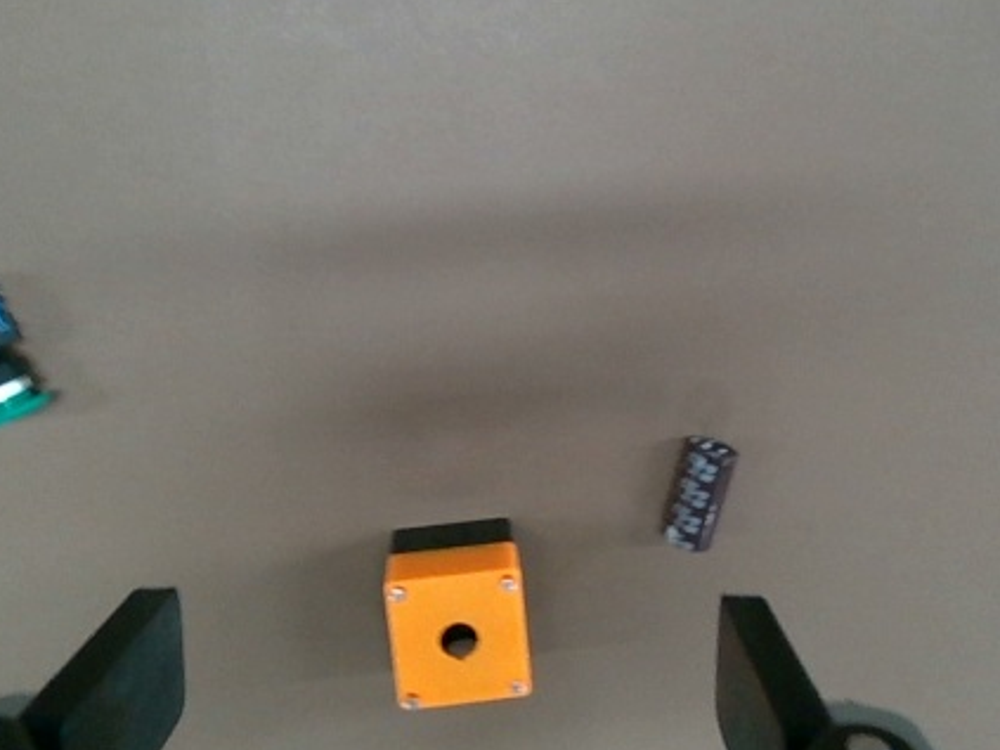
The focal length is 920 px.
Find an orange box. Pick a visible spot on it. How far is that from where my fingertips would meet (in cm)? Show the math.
Where the fingertips would meet: at (458, 618), depth ≈ 16.4 cm
Orange box: at (452, 590), depth ≈ 49.3 cm
Ahead = object depth - fingertip depth = 49.3 - 16.4 = 32.9 cm
Right of the fingertips ≈ -2.5 cm
Down from the fingertips ≈ 10.5 cm
Distance = √(ahead² + right² + down²) = √(32.9² + (-2.5)² + 10.5²) = 34.6 cm
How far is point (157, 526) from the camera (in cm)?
53.2
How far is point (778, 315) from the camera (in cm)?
54.0
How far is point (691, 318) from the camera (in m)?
0.535
